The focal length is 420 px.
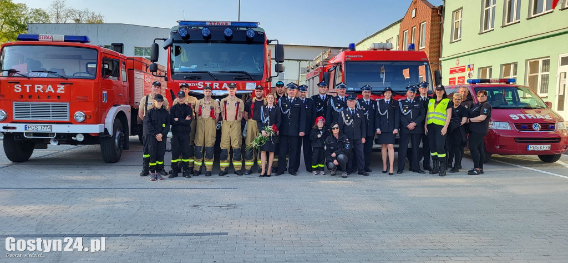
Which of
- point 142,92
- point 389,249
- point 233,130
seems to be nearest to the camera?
point 389,249

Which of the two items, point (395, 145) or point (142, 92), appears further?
point (142, 92)

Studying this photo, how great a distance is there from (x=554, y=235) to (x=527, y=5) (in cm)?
1503

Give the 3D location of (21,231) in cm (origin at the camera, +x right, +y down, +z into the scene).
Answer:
(-303, 115, 482)

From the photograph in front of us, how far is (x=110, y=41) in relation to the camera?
118 ft

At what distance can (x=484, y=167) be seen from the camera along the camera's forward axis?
968 cm

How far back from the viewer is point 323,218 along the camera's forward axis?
5465 mm

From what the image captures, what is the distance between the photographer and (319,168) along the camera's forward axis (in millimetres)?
8805

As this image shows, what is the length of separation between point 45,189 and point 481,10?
2014 cm

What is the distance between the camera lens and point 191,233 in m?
4.83

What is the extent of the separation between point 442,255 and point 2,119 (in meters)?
8.70

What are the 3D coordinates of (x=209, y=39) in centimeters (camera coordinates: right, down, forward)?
(-163, -201, 912)

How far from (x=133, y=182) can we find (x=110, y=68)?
133 inches

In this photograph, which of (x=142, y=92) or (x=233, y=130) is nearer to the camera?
(x=233, y=130)

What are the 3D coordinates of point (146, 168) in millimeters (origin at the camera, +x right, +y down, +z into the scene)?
(-2778, 738, 8406)

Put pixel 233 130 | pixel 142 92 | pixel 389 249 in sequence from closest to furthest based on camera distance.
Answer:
pixel 389 249, pixel 233 130, pixel 142 92

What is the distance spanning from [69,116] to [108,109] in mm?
994

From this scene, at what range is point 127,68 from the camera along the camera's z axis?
11.2 metres

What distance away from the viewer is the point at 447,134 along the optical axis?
9023 mm

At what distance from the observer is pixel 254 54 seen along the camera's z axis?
9172 mm

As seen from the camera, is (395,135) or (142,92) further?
(142,92)

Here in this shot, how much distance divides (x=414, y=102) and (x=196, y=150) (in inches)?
183

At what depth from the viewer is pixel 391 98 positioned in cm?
895
